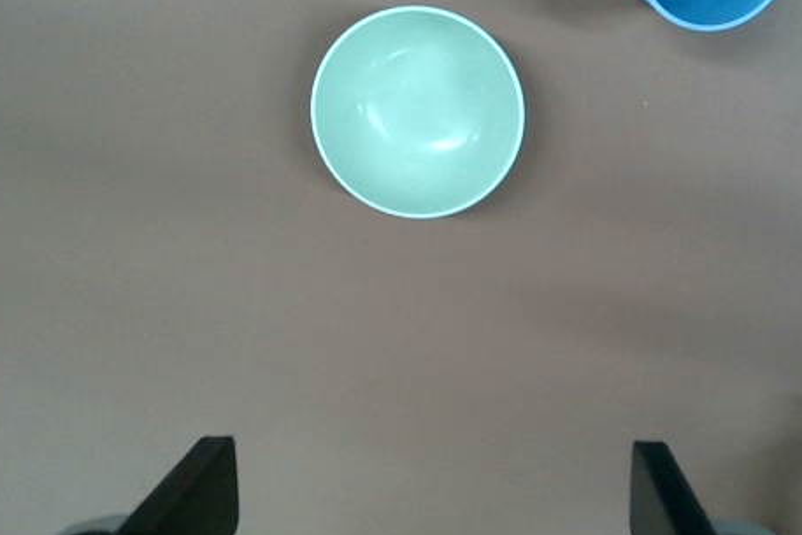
Question: Let's figure out how wide the green bowl at (416, 106) is.
[a] 0.135 meters
[b] 0.207 meters
Answer: [a] 0.135 meters

